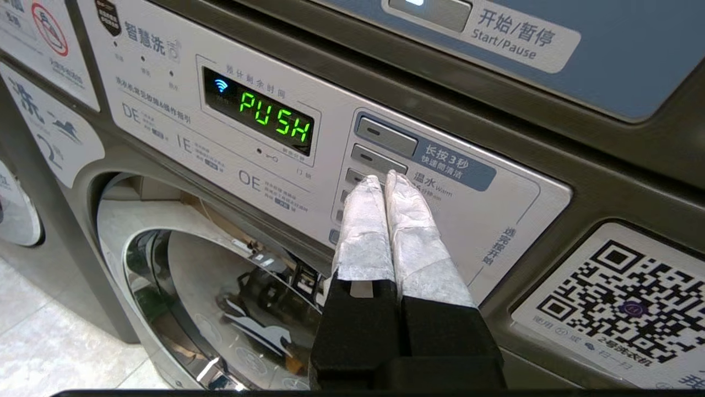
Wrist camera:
what is distance of the surface at (368, 127) to the camera
Measure in mm. A rough figure will do.
roughly 160 millimetres
How much is the distance from the surface at (534, 298) to the surface at (568, 272) (mm)? A rough figure will do.
roughly 24 millimetres
Tell me how far into the scene the surface at (328, 240) sits, measured from the camera. Measure in mm. A rough figure will do.
roughly 212 millimetres
Estimate the distance that separates the surface at (472, 137) and the surface at (328, 240). Measure in mm. A rough figure will do.
roughly 106 millimetres
For the surface at (174, 87) and the surface at (43, 338), whose distance to the camera is larger?
the surface at (43, 338)
When you look at this picture and think about how far things are from the camera, which would you say is nearer, the surface at (534, 298) or the surface at (472, 137)?
the surface at (472, 137)
